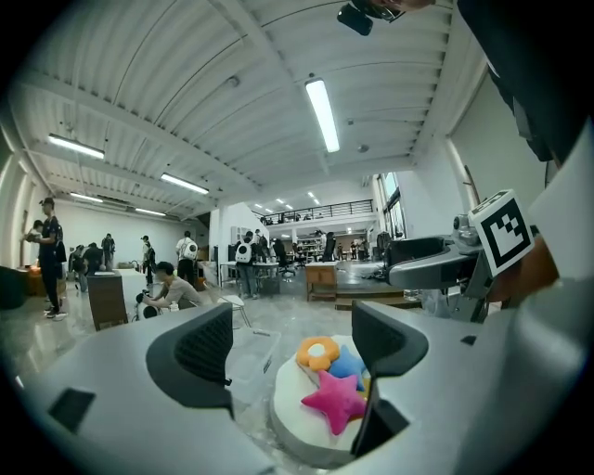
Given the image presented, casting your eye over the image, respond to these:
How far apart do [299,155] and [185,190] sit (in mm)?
3341

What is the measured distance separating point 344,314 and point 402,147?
130.32 inches

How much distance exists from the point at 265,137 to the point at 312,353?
108.52 inches

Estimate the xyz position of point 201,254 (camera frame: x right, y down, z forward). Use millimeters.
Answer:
(-3470, 779, 4678)

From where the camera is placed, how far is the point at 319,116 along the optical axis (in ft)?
4.50

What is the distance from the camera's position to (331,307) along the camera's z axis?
2.30m

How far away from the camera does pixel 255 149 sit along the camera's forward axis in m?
2.30

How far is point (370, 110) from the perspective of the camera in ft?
4.87

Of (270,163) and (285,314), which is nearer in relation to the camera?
(285,314)

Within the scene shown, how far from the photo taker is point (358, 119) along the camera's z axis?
166.8 cm

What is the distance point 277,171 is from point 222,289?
3560mm

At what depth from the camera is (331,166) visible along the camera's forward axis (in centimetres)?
306.9

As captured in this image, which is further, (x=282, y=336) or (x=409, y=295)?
(x=409, y=295)

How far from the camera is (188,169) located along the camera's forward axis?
251.4 cm

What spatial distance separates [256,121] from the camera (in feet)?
5.47

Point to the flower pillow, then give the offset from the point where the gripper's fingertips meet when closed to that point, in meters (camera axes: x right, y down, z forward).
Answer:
[316, 352], offset (0.136, 0.725, 0.651)

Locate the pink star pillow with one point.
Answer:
(337,397)

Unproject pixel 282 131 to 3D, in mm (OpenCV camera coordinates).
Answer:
(-194, -1612, 1923)

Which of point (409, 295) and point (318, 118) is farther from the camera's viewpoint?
point (409, 295)
